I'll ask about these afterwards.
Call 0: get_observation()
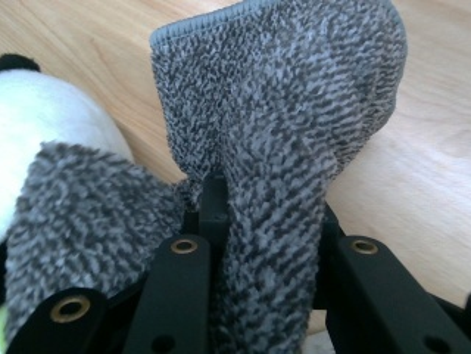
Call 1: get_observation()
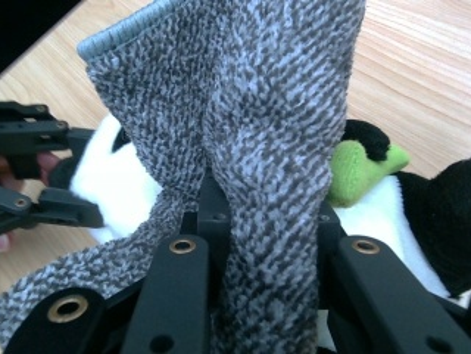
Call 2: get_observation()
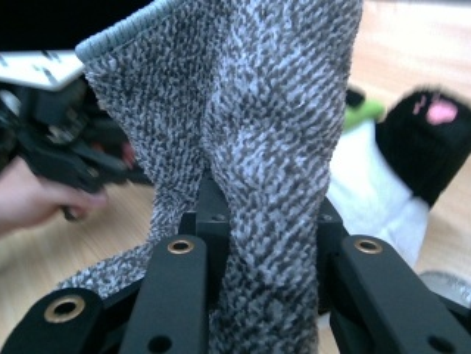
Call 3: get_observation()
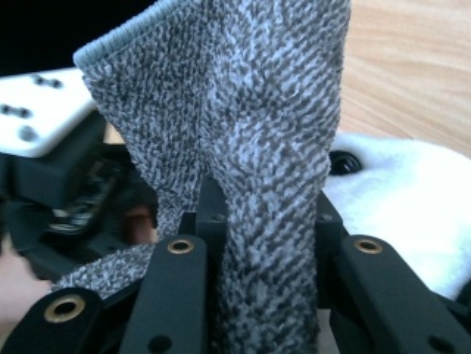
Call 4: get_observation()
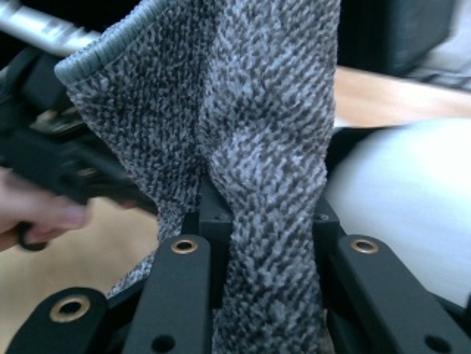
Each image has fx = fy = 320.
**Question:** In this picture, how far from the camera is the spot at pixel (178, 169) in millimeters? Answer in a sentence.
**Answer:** Looking through the camera, the spot at pixel (178, 169) is about 94mm away.

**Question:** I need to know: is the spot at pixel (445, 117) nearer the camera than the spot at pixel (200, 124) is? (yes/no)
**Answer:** no

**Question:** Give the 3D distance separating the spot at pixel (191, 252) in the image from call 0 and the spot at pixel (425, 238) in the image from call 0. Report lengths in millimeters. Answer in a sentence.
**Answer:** Measured in 3D, the distance from the spot at pixel (191, 252) in the image from call 0 to the spot at pixel (425, 238) in the image from call 0 is 132mm.

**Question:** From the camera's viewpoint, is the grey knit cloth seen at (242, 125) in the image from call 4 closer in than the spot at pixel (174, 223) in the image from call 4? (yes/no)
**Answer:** yes

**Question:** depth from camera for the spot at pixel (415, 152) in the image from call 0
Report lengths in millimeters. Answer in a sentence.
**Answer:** The photo places the spot at pixel (415, 152) in the image from call 0 at a depth of 157mm.

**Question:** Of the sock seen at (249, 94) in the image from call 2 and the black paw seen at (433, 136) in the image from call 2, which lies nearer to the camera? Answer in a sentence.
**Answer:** Looking at the sock seen at (249, 94) in the image from call 2 and the black paw seen at (433, 136) in the image from call 2, what sits nearer the lens is the sock.

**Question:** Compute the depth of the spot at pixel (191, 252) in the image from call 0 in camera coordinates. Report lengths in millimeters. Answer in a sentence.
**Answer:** From the lens, the spot at pixel (191, 252) in the image from call 0 is about 69mm away.

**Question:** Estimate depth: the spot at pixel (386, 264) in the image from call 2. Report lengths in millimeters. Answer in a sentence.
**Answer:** In camera coordinates, the spot at pixel (386, 264) in the image from call 2 has a depth of 67mm.

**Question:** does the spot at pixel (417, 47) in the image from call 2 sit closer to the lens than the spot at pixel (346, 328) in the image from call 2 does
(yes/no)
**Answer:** no

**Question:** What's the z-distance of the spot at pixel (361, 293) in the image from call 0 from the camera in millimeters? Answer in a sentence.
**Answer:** The range from the camera to the spot at pixel (361, 293) in the image from call 0 is 60mm.

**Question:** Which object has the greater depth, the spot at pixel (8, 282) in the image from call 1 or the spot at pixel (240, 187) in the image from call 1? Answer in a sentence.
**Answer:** Of the spot at pixel (8, 282) in the image from call 1 and the spot at pixel (240, 187) in the image from call 1, the more distant from the viewpoint is the spot at pixel (8, 282) in the image from call 1.

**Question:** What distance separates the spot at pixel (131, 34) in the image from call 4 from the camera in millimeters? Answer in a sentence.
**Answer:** The spot at pixel (131, 34) in the image from call 4 lies at roughly 77mm from the camera.

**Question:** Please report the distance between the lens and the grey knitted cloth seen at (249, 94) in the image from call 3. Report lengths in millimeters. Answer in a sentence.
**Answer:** Looking through the camera, the grey knitted cloth seen at (249, 94) in the image from call 3 is about 76mm away.

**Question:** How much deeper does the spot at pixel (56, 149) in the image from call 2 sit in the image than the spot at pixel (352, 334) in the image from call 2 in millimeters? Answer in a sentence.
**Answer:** Depth-wise, the spot at pixel (56, 149) in the image from call 2 exceeds the spot at pixel (352, 334) in the image from call 2 by 186mm.

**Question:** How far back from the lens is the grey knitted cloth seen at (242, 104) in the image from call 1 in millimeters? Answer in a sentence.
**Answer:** Relative to the camera, the grey knitted cloth seen at (242, 104) in the image from call 1 sits at a depth of 78mm.

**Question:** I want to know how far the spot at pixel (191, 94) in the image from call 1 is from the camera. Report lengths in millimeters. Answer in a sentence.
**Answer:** Along the camera's viewing axis, the spot at pixel (191, 94) in the image from call 1 is 99mm out.

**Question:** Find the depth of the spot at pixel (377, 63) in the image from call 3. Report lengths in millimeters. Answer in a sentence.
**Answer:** The spot at pixel (377, 63) in the image from call 3 lies at roughly 280mm from the camera.

